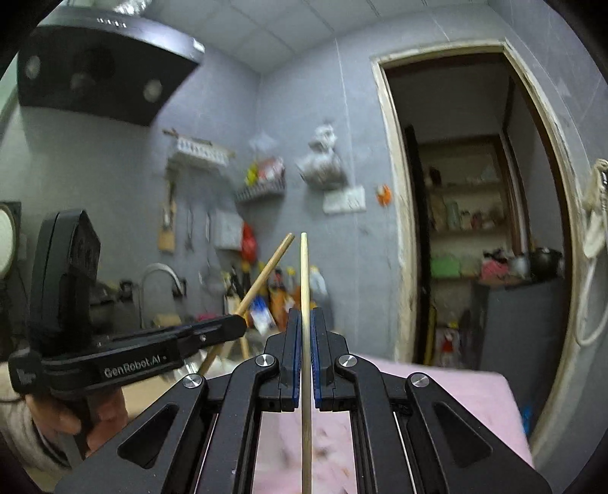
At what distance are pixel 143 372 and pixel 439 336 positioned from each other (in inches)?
77.11

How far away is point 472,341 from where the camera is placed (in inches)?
40.14

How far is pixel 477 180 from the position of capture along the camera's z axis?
1514 millimetres

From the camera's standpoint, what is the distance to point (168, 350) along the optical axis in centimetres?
9.5

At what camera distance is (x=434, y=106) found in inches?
60.31

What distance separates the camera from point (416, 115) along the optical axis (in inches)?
66.72

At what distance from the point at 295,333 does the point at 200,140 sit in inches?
44.59

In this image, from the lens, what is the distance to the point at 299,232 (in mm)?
1004

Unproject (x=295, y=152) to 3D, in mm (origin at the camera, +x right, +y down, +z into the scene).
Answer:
(-30, -479, 1039)

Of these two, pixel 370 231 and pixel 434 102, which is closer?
pixel 370 231

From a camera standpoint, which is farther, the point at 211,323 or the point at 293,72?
the point at 293,72

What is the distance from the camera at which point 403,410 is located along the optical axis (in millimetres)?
61

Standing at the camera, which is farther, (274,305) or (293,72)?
(293,72)

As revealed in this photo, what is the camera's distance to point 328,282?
90.7cm

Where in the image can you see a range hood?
[103,68]

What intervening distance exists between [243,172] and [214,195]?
23.8 cm

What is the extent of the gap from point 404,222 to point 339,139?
17.68 inches

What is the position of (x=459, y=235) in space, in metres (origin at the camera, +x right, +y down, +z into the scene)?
(1.361, -0.156, 1.671)
